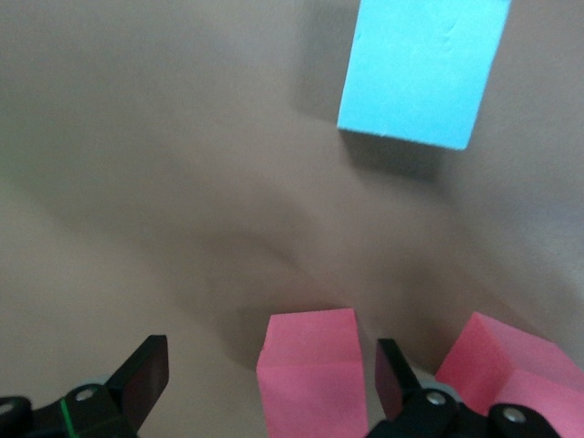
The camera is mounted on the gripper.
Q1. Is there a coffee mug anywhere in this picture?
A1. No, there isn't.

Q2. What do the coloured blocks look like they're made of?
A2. They look like they're made of soft foam.

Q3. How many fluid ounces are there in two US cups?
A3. Two US cups hold 16 US fluid ounces.

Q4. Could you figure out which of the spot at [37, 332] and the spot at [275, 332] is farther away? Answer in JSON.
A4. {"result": "spot at [37, 332]"}

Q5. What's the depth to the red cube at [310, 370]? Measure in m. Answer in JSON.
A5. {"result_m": 0.184}

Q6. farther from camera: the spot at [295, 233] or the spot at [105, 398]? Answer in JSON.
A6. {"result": "spot at [295, 233]"}

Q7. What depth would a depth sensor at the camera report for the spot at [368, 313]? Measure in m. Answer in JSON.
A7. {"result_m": 0.245}

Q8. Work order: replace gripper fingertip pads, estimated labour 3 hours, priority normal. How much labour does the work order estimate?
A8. The work order estimates 3 hours of labour.

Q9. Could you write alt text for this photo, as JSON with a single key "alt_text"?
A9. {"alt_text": "Black gripper fingers near two pink blocks, with a bright blue block lying on a plain grey-beige surface."}

